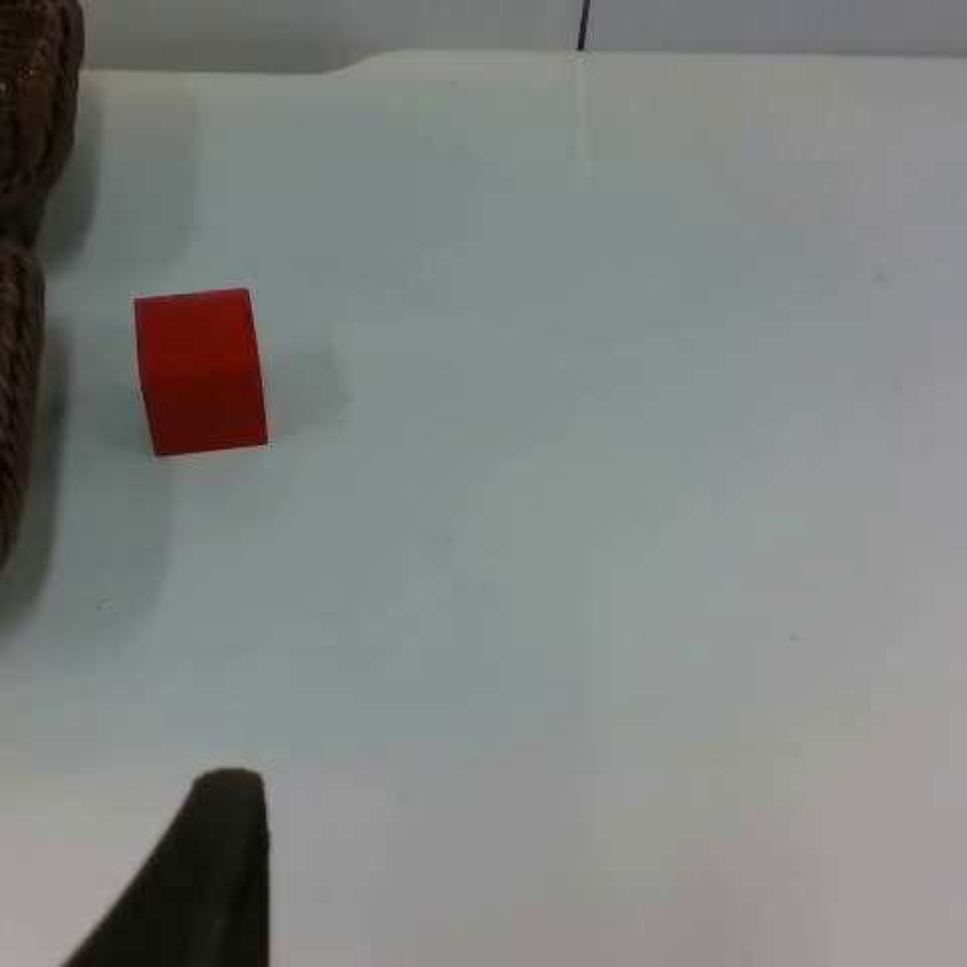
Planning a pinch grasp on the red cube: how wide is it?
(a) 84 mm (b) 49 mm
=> b
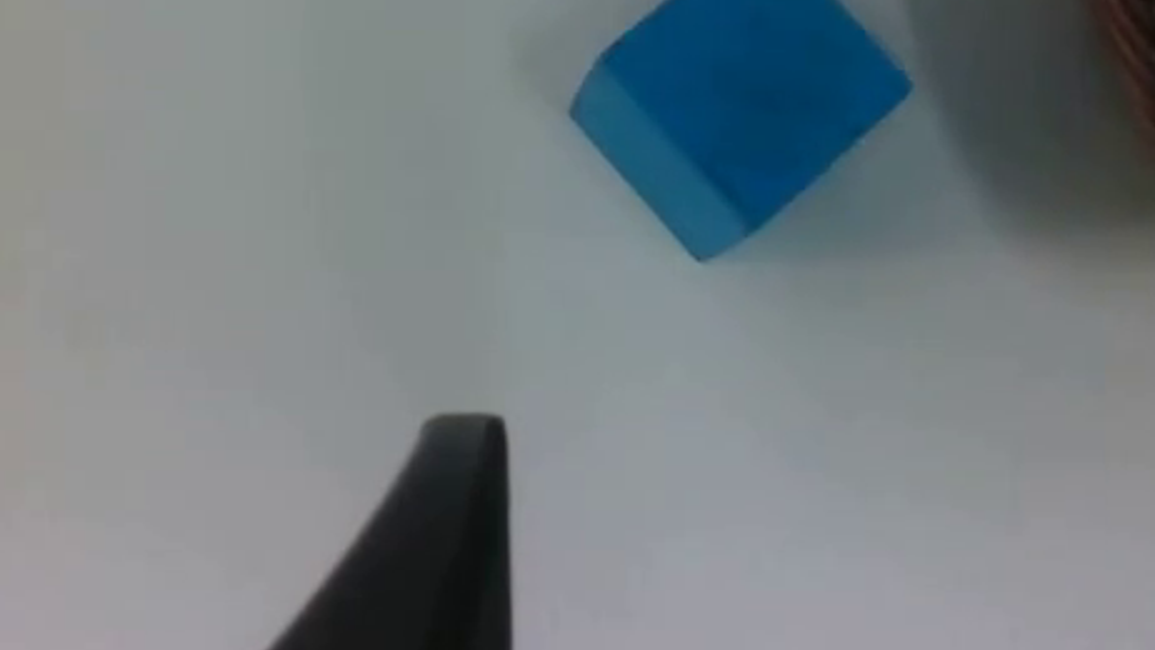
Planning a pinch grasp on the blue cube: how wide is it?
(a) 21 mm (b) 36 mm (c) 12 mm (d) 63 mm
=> d
